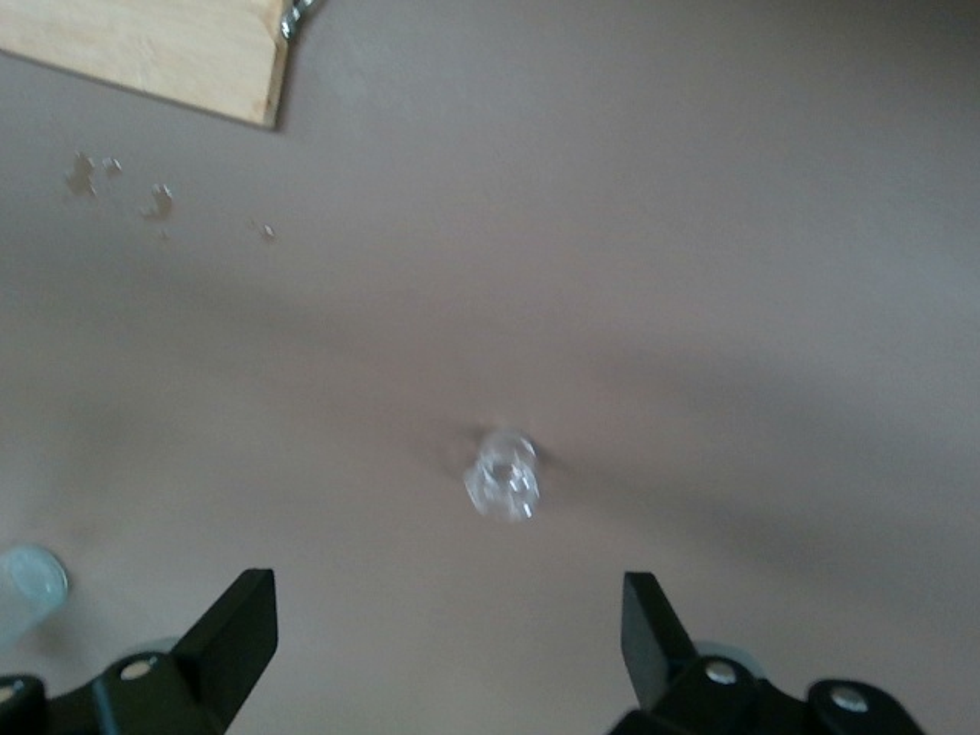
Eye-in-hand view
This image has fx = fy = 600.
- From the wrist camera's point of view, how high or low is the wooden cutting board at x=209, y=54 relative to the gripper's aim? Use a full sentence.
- To bring the jaws onto the wooden cutting board vertically in the wrist view, the gripper should travel 24.7 cm up.
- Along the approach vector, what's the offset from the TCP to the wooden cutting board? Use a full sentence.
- Along where the gripper points, the separation between its tips and the wooden cutting board is 27.0 cm.
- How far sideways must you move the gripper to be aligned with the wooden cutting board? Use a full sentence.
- Relative to the jaws, the side-to-side position of the wooden cutting board is 18.2 cm to the left.
